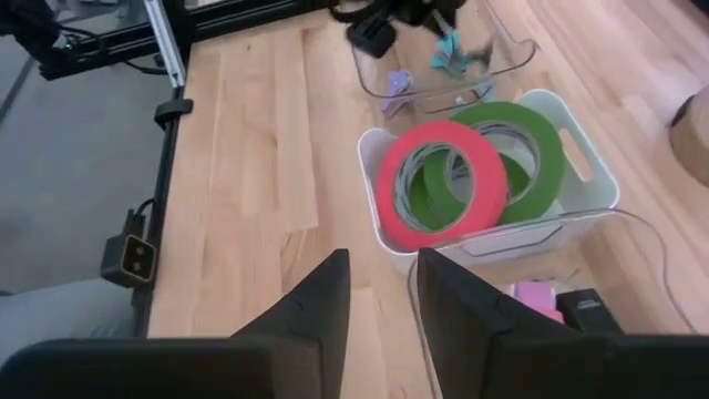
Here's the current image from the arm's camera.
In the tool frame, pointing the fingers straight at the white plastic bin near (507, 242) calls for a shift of 108 mm right and 68 mm down.
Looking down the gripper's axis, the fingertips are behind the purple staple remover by 367 mm.
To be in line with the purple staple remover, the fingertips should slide 48 mm right.
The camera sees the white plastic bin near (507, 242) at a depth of 272 mm.
